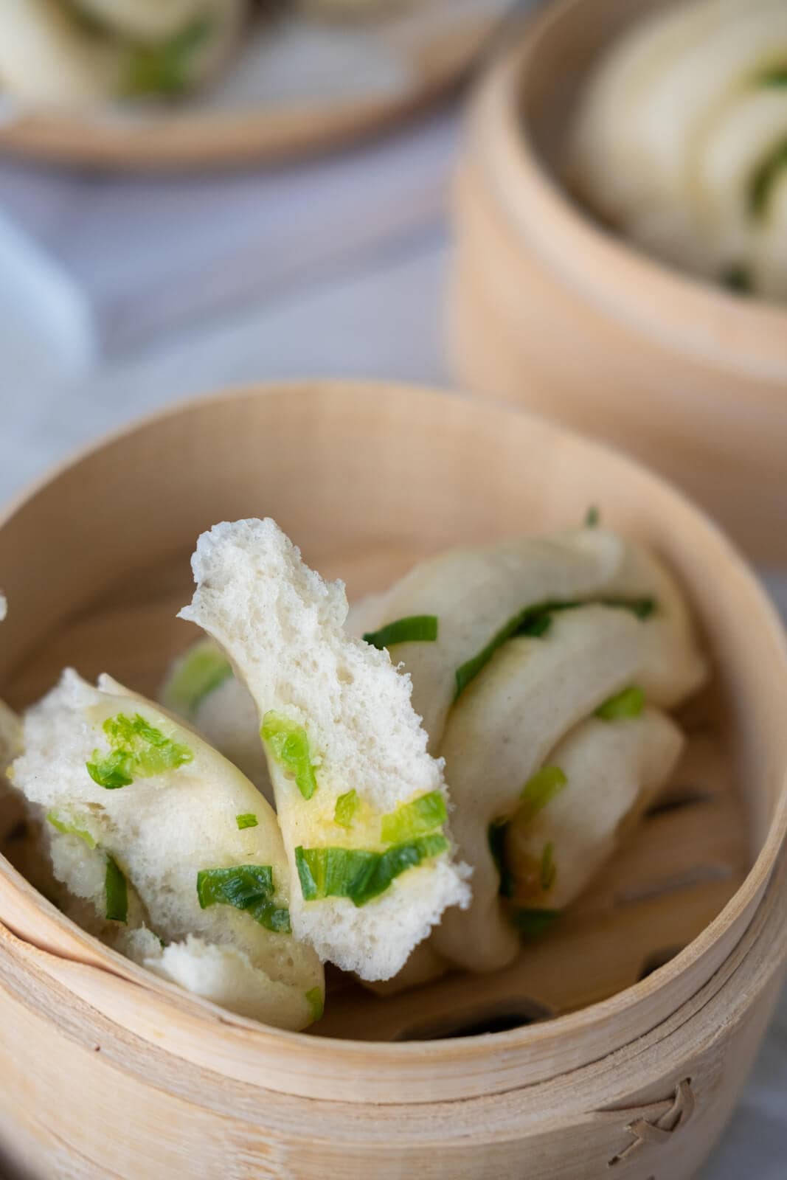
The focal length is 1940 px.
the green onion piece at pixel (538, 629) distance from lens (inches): 14.6
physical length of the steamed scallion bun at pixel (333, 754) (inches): 3.0
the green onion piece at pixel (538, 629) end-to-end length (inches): 1.6
